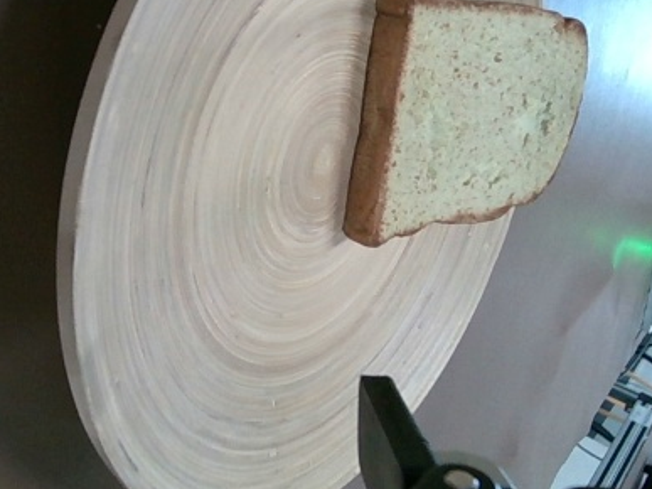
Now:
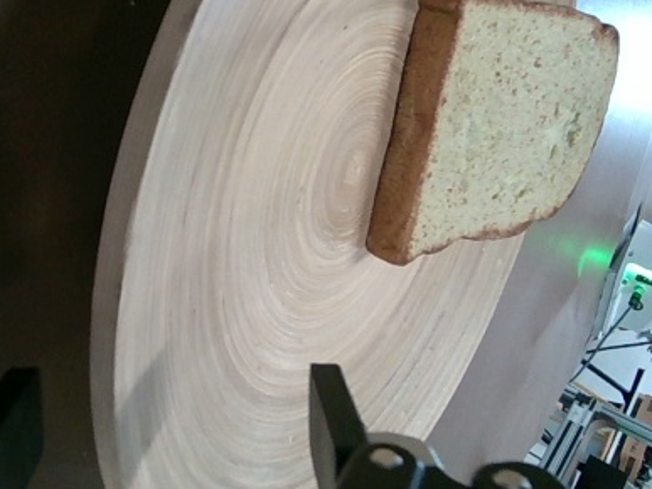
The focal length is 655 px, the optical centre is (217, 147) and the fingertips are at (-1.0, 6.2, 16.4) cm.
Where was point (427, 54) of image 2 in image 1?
[383, 55]
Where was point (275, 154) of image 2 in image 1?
[236, 147]
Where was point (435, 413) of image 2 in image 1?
[424, 388]
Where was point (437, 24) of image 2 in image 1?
[391, 27]
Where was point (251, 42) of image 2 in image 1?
[196, 53]
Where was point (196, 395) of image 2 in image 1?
[169, 353]
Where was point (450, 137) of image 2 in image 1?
[412, 129]
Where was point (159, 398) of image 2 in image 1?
[127, 350]
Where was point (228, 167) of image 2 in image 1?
[187, 159]
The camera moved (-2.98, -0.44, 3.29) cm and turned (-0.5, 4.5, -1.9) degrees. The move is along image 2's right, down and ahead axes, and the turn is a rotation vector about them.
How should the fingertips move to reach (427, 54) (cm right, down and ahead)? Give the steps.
Match in image 1: (383, 55)
Lens distortion: small
Corrected for the turn = (383, 55) rotated by (0.5, -4.5, 1.9) degrees = (332, 55)
Disparity in x = 332 − 427 = -95 px
Pixels from centre = 332 − 217 = 115 px
Depth = (focal length × move right − pixels from centre × move ahead) / disparity = (655 × (-2.98) − 115 × 3.29) / (-95) = (-1951.9 − 378.35) / (-95) = -2330.25 / (-95) = 24.5 cm
Right of the camera = (x − centre x) × depth / focal length = (427 − 217) × 24.5 / 655 = 7.9 cm
Down from the camera = (y − centre y) × depth / focal length = (54 − 147) × 24.5 / 655 = -3.5 cm
Offset = (right, down, depth) − fingertips = (7.9, -3.5, 24.5) − (-1.0, 6.2, 16.4) = (8.9, -9.7, 8.1) cm
Between the fingers? no
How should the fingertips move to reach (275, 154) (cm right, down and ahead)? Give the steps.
Match in image 1: (236, 147)
Lens distortion: small
Corrected for the turn = (236, 147) rotated by (0.5, -4.5, 1.9) degrees = (185, 141)
Disparity in x = 185 − 275 = -90 px
Pixels from centre = 185 − 217 = -32 px
Depth = (focal length × move right − pixels from centre × move ahead) / disparity = (655 × (-2.98) − (-32) × 3.29) / (-90) = (-1951.9 − (-105.28)) / (-90) = -1846.62 / (-90) = 20.5 cm
Right of the camera = (x − centre x) × depth / focal length = (275 − 217) × 20.5 / 655 = 1.8 cm
Down from the camera = (y − centre y) × depth / focal length = (154 − 147) × 20.5 / 655 = 0.2 cm
Offset = (right, down, depth) − fingertips = (1.8, 0.2, 20.5) − (-1.0, 6.2, 16.4) = (2.8, -6.0, 4.1) cm
Between the fingers? no
